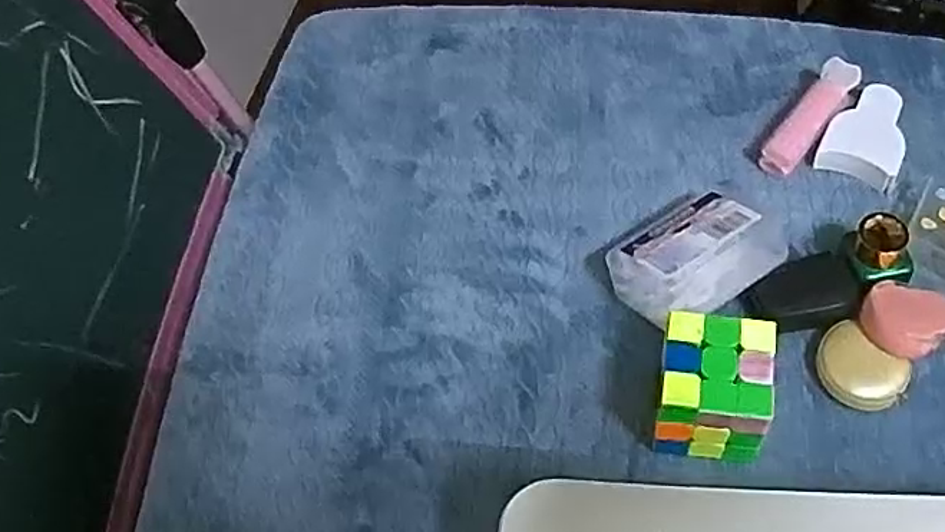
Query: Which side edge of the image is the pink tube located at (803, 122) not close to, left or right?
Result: Left.
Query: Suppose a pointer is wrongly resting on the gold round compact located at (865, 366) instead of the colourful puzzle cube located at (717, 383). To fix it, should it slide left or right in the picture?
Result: Left.
